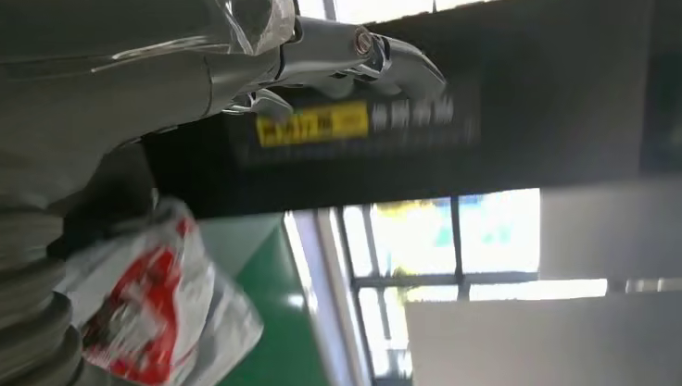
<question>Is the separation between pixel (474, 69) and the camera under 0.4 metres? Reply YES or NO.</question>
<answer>YES</answer>
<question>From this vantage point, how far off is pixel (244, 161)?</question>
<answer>Around 0.347 metres</answer>
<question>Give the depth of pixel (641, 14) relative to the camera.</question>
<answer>Around 0.251 metres</answer>
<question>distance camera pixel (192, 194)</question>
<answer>Around 0.369 metres</answer>
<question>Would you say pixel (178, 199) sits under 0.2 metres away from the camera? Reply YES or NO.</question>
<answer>NO</answer>
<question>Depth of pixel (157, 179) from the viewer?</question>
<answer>Around 0.373 metres</answer>
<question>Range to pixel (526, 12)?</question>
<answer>Around 0.264 metres</answer>
